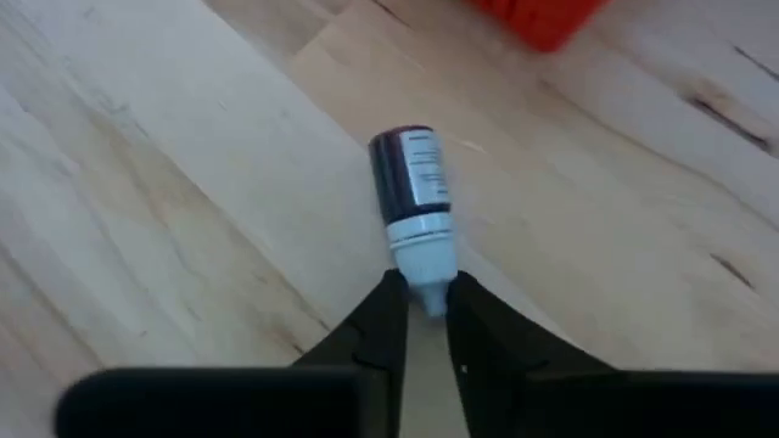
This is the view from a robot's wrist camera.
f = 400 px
Give the distance from the end effector fingertips to the small bottle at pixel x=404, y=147. Report lengths in m. Roughly is fine. Digits only.
Answer:
0.04
